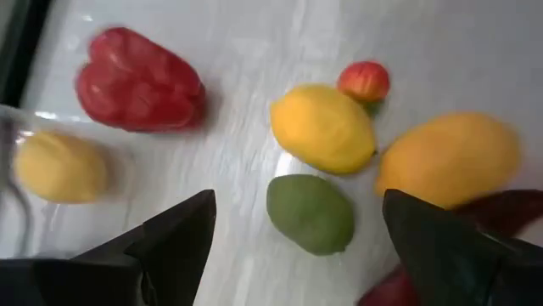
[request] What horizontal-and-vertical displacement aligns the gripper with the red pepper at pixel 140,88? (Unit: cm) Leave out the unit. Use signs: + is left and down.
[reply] (9.6, -3.6)
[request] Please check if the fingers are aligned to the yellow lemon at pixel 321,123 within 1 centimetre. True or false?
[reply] False.
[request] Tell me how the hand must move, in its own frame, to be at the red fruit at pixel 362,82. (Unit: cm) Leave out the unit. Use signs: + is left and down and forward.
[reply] (-4.5, -4.0, 8.1)
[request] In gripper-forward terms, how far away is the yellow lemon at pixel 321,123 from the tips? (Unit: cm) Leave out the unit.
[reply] 5.7
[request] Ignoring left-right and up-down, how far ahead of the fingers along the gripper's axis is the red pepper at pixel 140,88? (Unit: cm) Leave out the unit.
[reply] 8.1
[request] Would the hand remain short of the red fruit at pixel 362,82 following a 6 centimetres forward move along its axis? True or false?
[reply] True.
